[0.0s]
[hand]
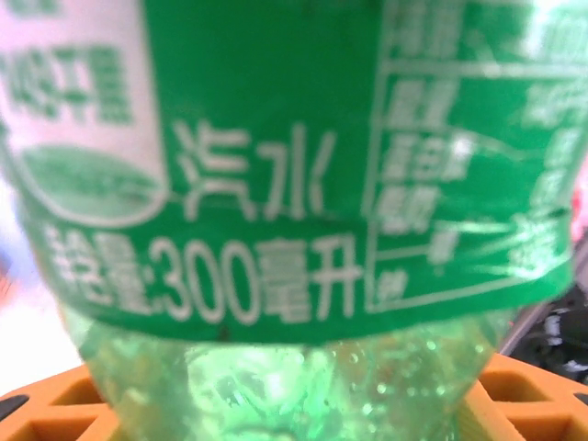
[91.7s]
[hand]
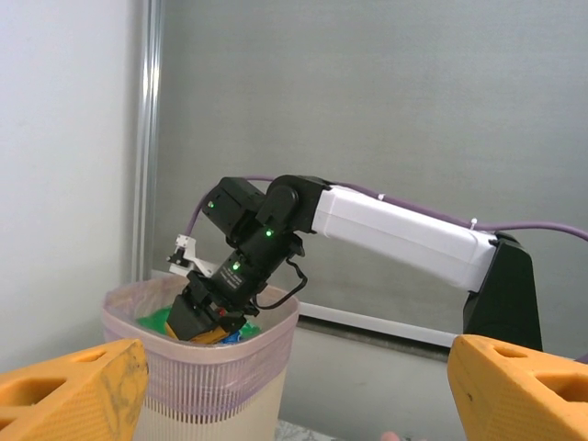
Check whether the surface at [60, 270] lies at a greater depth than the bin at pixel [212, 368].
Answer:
Yes
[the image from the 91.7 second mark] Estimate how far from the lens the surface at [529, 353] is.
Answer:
About 0.078m
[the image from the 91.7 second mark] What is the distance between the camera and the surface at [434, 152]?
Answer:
About 0.682m
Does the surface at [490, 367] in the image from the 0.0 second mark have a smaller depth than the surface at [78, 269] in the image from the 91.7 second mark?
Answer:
Yes
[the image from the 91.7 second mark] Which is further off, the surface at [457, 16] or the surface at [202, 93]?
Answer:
The surface at [202, 93]
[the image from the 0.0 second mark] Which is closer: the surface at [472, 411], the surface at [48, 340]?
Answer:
The surface at [472, 411]
